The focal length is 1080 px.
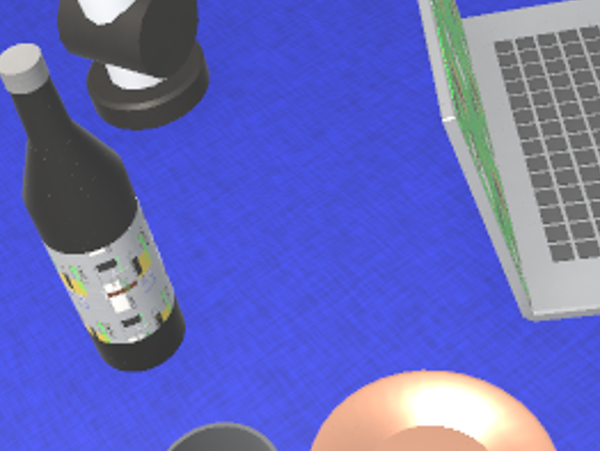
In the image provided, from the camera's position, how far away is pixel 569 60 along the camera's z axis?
3.281 ft

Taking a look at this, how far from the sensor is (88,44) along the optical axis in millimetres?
999

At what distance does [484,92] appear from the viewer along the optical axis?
0.99 m

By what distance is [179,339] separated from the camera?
0.87m

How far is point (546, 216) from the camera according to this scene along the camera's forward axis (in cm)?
88.9

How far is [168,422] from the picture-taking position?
829mm

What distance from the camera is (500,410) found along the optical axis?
0.78m

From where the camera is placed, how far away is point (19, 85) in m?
0.66

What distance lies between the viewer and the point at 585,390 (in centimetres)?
79.9
